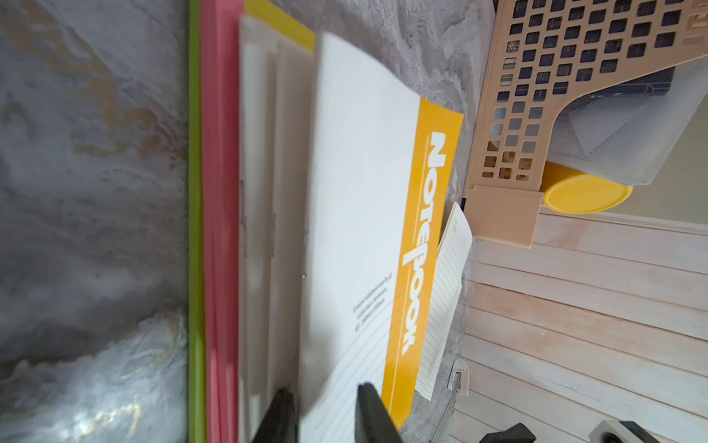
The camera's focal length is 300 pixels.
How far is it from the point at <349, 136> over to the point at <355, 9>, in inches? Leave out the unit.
4.2
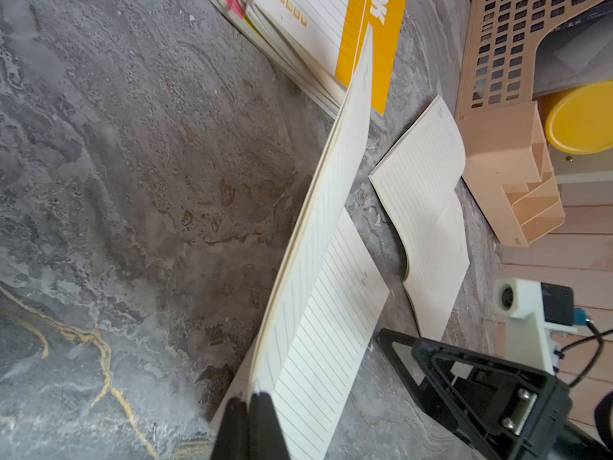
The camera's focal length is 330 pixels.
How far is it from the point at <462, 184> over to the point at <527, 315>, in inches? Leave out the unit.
11.6
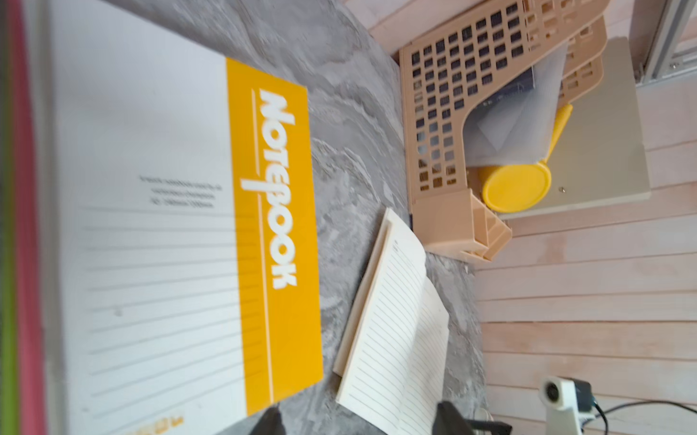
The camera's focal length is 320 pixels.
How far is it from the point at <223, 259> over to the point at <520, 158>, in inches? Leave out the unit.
15.6
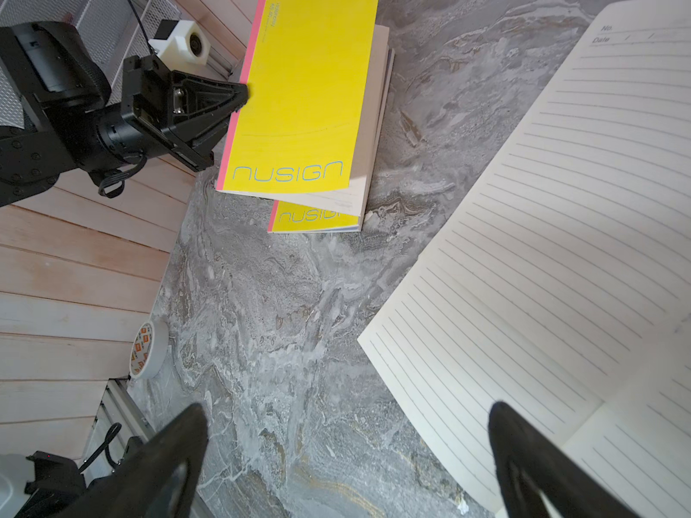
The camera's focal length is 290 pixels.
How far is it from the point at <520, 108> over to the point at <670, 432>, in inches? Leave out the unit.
8.6
